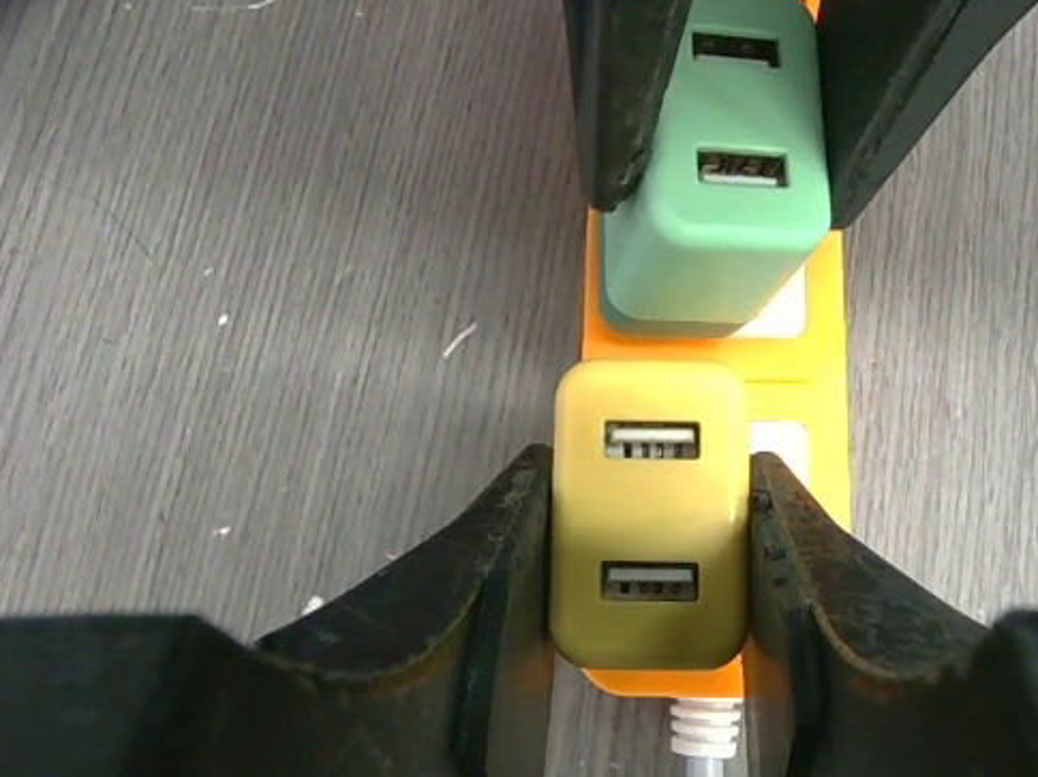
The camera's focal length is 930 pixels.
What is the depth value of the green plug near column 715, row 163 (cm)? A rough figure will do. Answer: 12cm
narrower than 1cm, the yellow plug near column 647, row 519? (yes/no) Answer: no
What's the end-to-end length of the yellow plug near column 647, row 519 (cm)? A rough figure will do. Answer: 4cm
